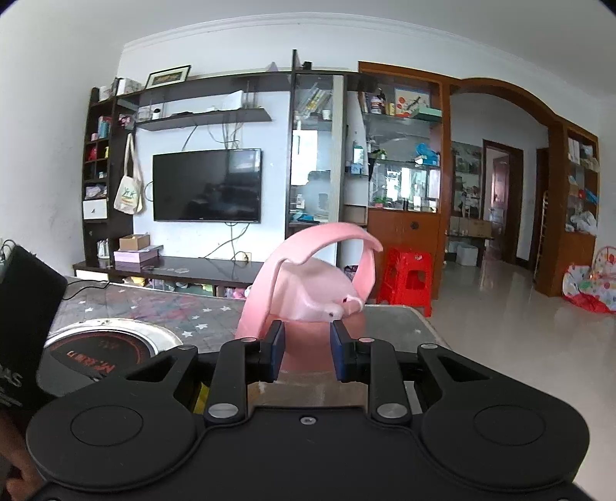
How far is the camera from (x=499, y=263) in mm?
3994

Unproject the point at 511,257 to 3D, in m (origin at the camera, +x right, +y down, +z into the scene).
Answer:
(3.452, 0.038, 4.021)

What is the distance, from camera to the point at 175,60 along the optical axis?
2128 millimetres

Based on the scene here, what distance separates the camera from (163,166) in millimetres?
2299

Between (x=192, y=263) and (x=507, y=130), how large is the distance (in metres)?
4.731

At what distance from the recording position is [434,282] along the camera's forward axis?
241.9 centimetres

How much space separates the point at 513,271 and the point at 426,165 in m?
2.596

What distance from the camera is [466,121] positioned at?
343.6 cm

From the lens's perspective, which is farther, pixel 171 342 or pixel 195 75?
pixel 195 75

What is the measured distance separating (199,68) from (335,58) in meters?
1.271

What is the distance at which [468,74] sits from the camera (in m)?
2.114

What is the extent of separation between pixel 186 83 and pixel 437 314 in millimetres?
2853

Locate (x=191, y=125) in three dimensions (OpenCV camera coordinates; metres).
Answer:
(-1.051, -1.166, 2.235)

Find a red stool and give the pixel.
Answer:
[408,278]

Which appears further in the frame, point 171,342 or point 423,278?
point 423,278

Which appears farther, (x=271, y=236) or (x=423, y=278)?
(x=271, y=236)

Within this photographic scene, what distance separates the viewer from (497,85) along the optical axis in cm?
200.7

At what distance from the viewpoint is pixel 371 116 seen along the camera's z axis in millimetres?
2274

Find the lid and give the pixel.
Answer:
[316, 285]
